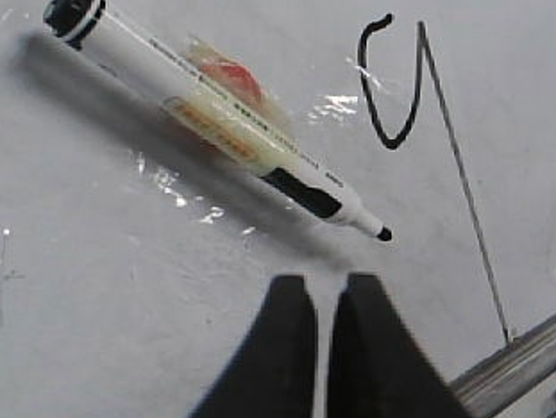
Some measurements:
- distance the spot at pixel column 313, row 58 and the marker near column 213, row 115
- 67mm
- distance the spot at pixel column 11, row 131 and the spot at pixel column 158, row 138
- 46mm
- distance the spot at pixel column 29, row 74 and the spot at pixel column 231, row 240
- 84mm
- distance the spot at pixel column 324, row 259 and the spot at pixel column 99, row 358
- 90mm
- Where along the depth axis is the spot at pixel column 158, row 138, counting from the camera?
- 273mm
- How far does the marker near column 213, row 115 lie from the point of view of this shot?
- 260mm
